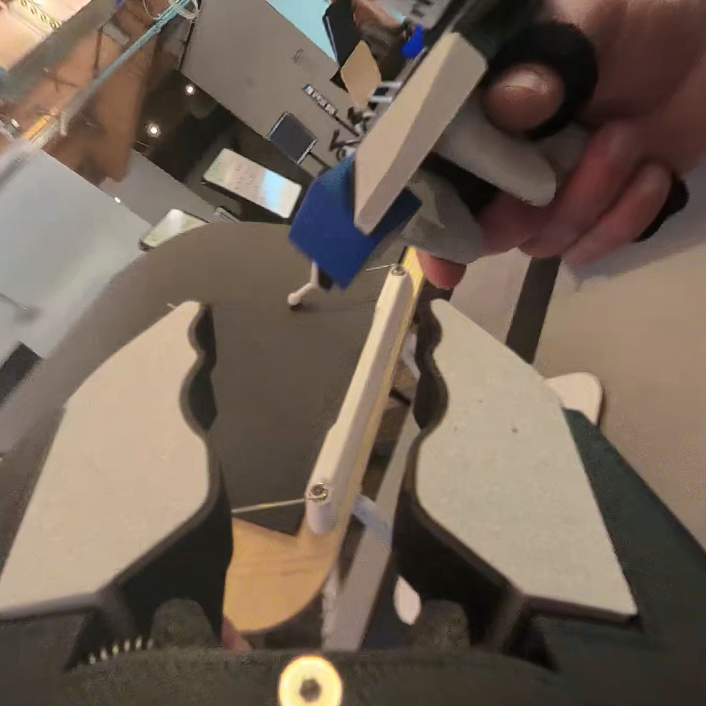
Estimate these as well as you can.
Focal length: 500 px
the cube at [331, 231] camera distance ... 14 cm
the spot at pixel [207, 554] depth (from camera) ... 7 cm
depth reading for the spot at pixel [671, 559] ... 7 cm
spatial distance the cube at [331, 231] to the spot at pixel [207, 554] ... 10 cm
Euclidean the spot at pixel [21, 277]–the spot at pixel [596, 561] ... 493 cm
